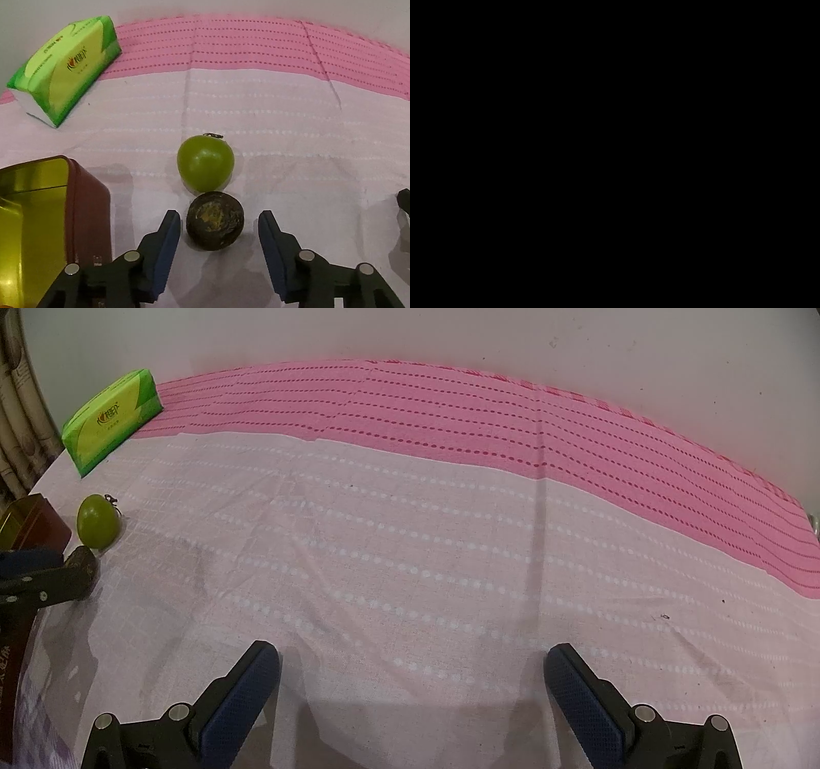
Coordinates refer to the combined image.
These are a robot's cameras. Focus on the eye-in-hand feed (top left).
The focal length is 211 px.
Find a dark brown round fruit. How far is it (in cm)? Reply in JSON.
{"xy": [215, 219], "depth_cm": 11.9}
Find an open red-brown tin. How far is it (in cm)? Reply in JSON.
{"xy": [84, 203], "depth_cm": 10.9}
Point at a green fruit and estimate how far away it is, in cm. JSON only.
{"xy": [205, 162], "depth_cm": 12.6}
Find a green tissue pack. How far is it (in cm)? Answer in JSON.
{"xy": [67, 69], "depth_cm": 16.3}
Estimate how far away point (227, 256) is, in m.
0.127
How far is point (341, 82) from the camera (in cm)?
20.3
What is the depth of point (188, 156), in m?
0.127
